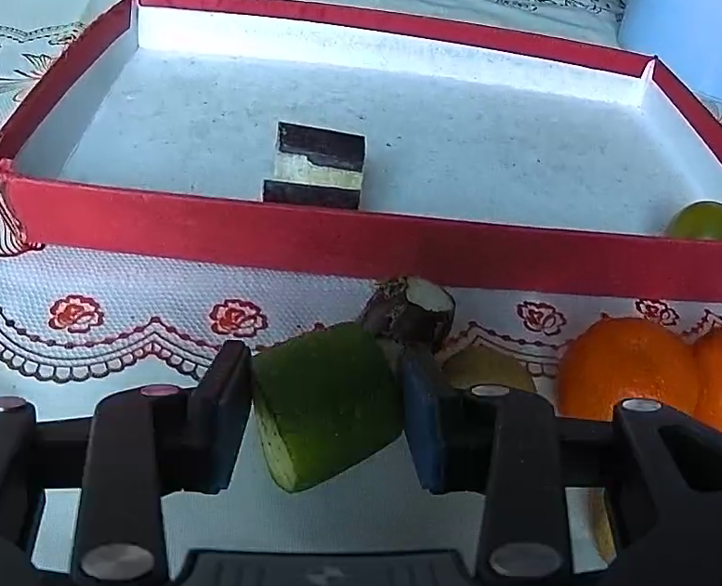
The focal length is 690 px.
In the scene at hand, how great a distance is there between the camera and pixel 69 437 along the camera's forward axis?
98 millimetres

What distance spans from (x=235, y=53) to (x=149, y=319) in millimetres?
209

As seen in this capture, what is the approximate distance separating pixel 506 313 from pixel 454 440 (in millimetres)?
147

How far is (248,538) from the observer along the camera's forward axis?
0.548 feet

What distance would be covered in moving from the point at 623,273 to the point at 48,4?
39.9 centimetres

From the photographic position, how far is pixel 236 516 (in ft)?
0.562

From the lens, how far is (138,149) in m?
0.290

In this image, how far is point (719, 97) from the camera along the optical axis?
0.459m

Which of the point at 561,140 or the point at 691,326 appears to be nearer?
the point at 691,326

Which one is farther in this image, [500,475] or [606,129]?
[606,129]

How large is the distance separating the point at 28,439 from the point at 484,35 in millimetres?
356

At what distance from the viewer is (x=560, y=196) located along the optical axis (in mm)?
309

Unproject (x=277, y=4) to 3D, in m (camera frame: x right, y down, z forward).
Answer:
(-0.046, -0.159, 0.360)

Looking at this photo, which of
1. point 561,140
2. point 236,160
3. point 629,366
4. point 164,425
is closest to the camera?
point 164,425

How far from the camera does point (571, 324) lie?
248 mm

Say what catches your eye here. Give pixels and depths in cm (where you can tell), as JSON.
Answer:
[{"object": "small green fruit", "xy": [705, 222], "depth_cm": 25.7}, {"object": "dark-skinned cane segment", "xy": [320, 163], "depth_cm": 24.7}, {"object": "brown longan", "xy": [485, 370]}]

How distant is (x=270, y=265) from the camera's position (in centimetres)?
24.1

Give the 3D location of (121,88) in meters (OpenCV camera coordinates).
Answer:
(-0.121, -0.101, 0.327)
